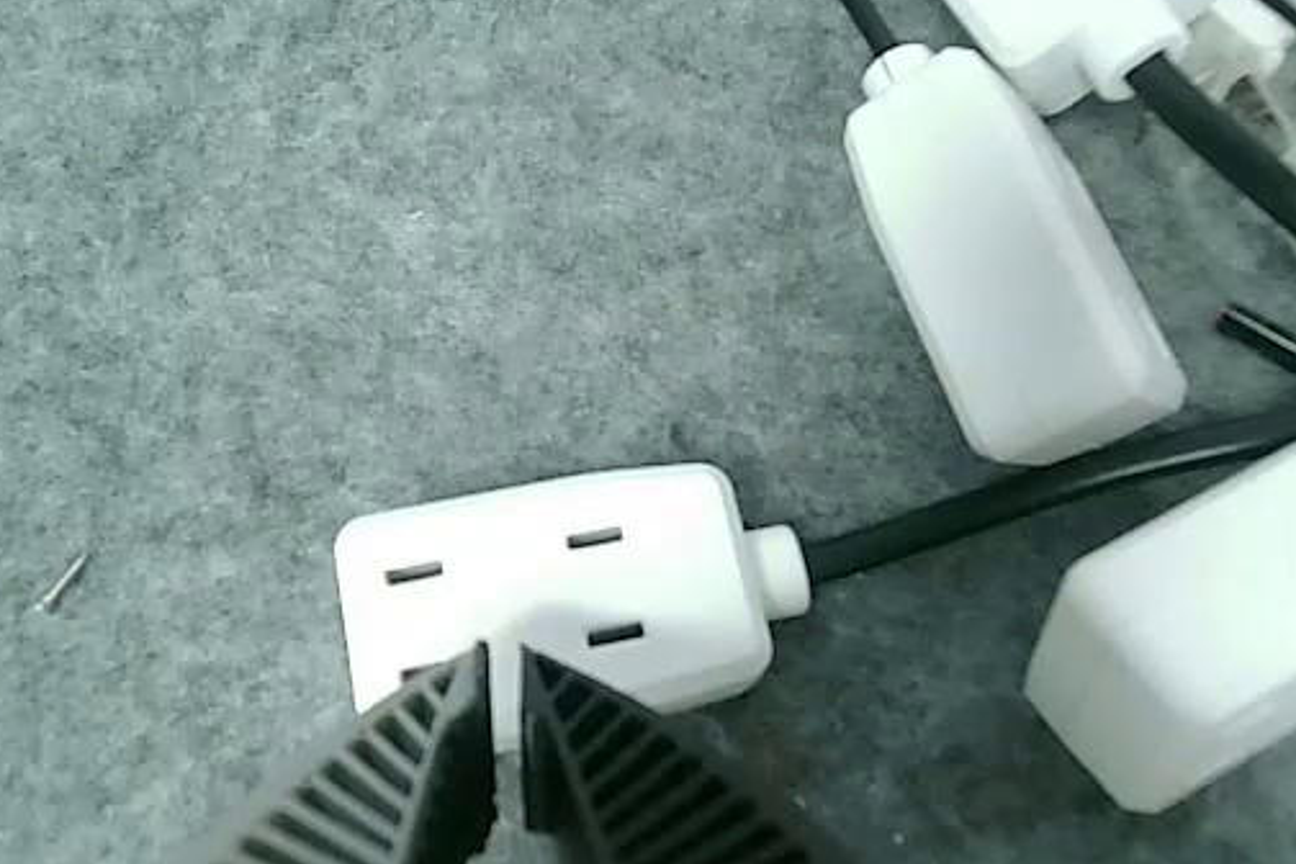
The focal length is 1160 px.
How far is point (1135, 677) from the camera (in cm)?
12.3
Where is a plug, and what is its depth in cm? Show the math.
Location: (633, 577)
Endpoints: (347, 649), (799, 562)
Apparent size = √((799 - 347)² + (649 - 562)²) = 460 px
True size ≈ 5.6 cm
Depth = focal length × true size / apparent size = 1160 × 5.6 / 460 = 14.1 cm
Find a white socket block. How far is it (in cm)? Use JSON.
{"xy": [1217, 628], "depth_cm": 12.1}
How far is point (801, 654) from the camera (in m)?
0.151
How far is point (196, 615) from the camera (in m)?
0.160
